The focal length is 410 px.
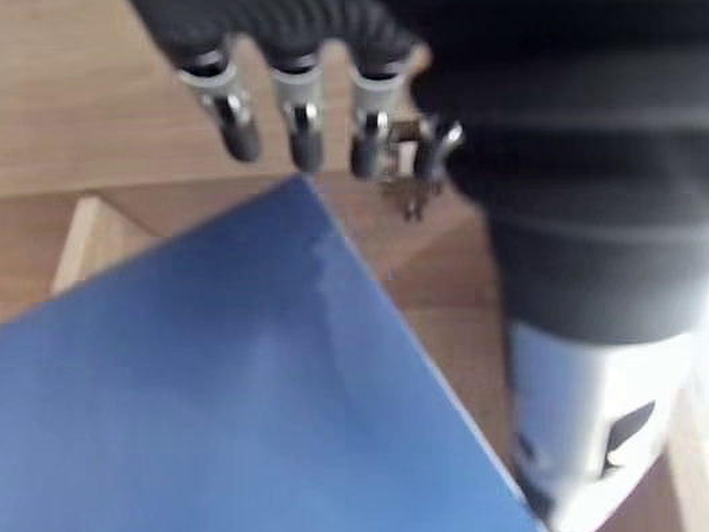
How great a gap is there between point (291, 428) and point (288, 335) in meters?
0.03

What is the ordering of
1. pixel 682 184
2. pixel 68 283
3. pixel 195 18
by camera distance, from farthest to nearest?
1. pixel 68 283
2. pixel 195 18
3. pixel 682 184

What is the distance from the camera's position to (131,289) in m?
0.13

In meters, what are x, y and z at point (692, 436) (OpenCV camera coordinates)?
(0.149, 0.075, 0.178)

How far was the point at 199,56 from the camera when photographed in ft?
0.28

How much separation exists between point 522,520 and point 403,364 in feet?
0.14

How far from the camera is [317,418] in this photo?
10.2 centimetres

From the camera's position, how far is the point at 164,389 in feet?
0.37

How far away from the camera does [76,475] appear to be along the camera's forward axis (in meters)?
0.10

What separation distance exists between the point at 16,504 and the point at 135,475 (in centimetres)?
3.2

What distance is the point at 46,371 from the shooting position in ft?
0.40

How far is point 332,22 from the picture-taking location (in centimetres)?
6.1

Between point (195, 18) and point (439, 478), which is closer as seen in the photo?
point (195, 18)

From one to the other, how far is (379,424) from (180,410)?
0.05m

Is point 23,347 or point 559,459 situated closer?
point 559,459

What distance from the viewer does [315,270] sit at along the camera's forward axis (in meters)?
0.13

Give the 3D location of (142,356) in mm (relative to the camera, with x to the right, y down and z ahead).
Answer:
(-62, 26, 119)

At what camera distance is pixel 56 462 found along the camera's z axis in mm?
106

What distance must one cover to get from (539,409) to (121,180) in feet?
1.01

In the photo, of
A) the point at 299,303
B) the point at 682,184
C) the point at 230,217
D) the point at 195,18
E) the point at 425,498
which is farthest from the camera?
the point at 230,217

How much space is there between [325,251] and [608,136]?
0.10 meters

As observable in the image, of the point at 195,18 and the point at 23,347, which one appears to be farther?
the point at 23,347

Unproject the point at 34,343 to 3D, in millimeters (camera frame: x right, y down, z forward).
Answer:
(-100, 24, 128)
